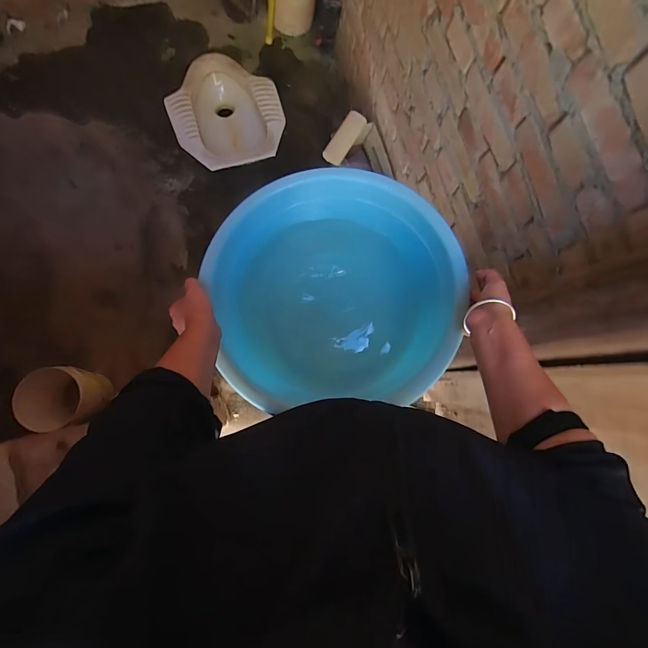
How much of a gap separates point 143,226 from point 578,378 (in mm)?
1281

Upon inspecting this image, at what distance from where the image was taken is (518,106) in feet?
2.03

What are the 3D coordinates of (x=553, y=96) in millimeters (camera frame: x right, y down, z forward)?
(376, -372, 554)

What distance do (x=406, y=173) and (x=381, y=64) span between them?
33.9 centimetres

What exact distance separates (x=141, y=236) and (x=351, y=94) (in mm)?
950

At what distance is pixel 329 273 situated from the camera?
0.66 meters

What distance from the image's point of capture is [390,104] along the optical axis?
41.37 inches

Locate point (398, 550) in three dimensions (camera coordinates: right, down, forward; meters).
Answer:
(0.033, 0.100, 0.150)

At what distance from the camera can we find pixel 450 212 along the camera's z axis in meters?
0.89

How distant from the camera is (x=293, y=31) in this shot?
1.34m

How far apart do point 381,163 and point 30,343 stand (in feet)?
4.42

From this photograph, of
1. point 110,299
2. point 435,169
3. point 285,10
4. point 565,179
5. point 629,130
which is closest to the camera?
point 629,130

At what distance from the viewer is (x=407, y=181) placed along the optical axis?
106.2 centimetres

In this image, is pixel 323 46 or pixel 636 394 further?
pixel 323 46

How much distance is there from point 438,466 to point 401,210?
1.620 ft

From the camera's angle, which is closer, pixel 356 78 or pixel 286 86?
pixel 356 78

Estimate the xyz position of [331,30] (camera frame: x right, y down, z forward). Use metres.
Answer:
(0.029, -1.097, 1.264)

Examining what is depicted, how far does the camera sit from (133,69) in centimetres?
142.2

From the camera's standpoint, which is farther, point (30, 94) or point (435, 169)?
point (30, 94)

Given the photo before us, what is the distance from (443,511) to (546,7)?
0.74 metres

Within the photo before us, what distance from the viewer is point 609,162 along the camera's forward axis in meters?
0.49

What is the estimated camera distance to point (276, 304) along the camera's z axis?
0.64m

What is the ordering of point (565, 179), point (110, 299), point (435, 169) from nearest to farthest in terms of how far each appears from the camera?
point (565, 179) → point (435, 169) → point (110, 299)
